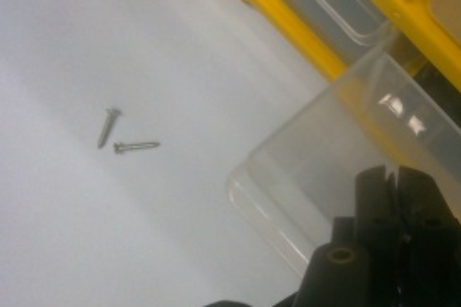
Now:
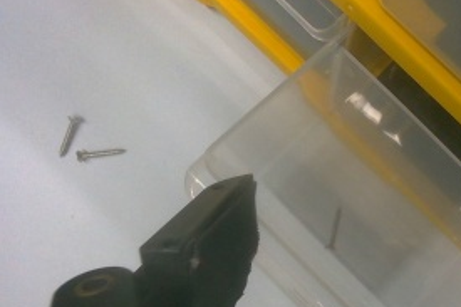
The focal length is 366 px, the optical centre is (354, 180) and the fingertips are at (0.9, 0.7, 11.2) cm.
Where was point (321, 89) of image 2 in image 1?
[358, 93]
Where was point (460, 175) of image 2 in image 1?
out of view
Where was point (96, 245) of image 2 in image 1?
[132, 236]
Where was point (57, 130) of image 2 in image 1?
[95, 121]
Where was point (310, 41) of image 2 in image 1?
[350, 43]
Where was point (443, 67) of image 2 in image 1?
out of view
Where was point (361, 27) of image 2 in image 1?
[405, 34]
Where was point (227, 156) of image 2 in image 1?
[265, 160]
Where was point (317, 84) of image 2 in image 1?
[356, 88]
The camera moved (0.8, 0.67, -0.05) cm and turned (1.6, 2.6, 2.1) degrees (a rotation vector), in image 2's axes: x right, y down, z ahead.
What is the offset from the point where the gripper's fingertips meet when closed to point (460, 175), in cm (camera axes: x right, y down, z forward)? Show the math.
Match in image 1: out of view, so can't triangulate
Depth by eye ≈ 14.0 cm
Right of the camera = (x - centre x) * depth / focal length = (460 - 354) * 14.0 / 366 = 4.1 cm
Down from the camera = (y - centre y) * depth / focal length = (175 - 180) * 14.0 / 366 = -0.2 cm
From the fingertips = (right, down, depth) - fingertips = (4.1, -0.2, 14.0) - (0.9, 0.7, 11.2) = (3.2, -0.9, 2.8) cm
Would the fingertips close on that exact spot? no
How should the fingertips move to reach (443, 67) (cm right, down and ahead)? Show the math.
Match in image 1: out of view, so can't triangulate
Depth by eye ≈ 12.6 cm
Right of the camera = (x - centre x) * depth / focal length = (443 - 354) * 12.6 / 366 = 3.1 cm
Down from the camera = (y - centre y) * depth / focal length = (67 - 180) * 12.6 / 366 = -3.9 cm
From the fingertips = (right, down, depth) - fingertips = (3.1, -3.9, 12.6) - (0.9, 0.7, 11.2) = (2.2, -4.6, 1.4) cm
Would the fingertips close on that exact spot? no
